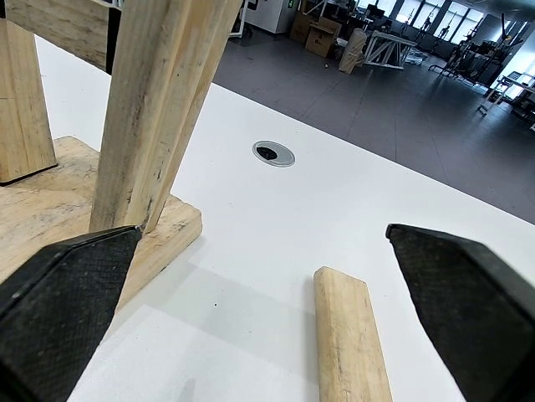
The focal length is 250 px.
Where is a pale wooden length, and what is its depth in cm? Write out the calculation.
Position in the image: (351, 336)
Edges: (316, 336), (377, 333)
Apparent size = √((377 - 316)² + (336 - 333)²) = 61 px
Physical size ≈ 3.8 cm
Depth = focal length · physical size / apparent size = 250 · 3.8 / 61 = 15.6 cm
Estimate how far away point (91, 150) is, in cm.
20.7
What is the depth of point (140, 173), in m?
0.113
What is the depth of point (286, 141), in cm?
36.3
